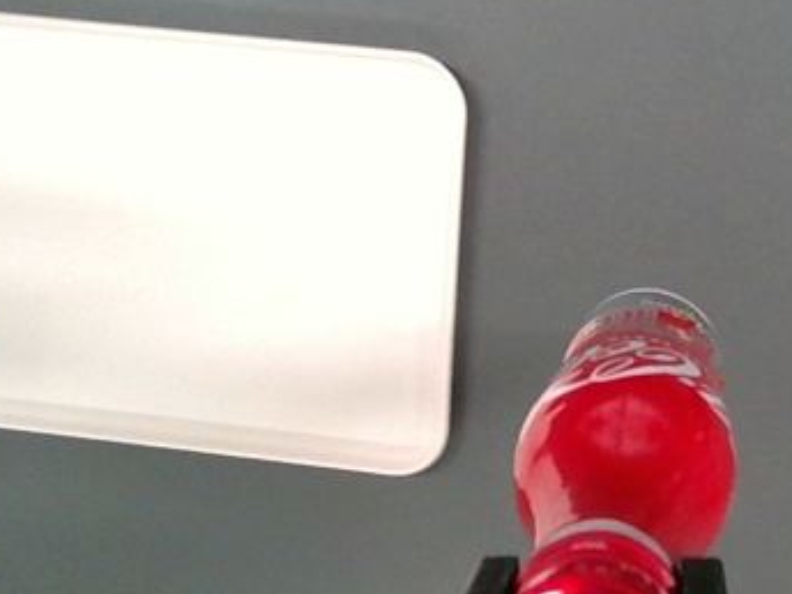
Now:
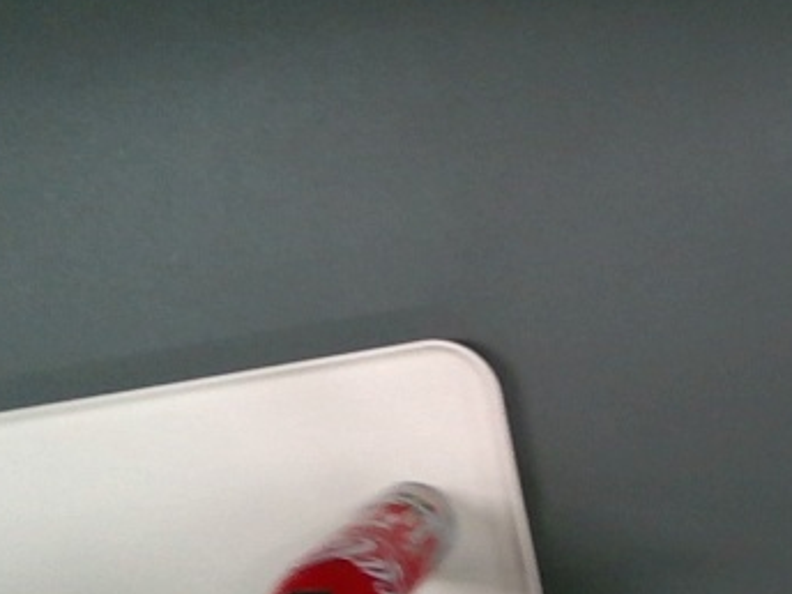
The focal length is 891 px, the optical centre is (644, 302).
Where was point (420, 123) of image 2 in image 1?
out of view
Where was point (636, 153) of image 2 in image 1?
out of view
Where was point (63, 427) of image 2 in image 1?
[63, 44]
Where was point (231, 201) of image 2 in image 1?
out of view
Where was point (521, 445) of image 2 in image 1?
[471, 169]
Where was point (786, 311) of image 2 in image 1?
[729, 114]
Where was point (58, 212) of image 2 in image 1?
out of view
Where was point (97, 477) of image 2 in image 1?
[84, 99]
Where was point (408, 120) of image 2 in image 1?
out of view
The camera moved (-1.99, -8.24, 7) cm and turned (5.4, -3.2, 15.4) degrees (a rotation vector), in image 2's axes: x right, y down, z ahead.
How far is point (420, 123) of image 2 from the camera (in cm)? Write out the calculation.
In image 1: out of view, so can't triangulate
Depth by eye ≈ 47.6 cm
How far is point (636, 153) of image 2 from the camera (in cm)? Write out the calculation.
In image 1: out of view, so can't triangulate
Depth by eye ≈ 47.0 cm
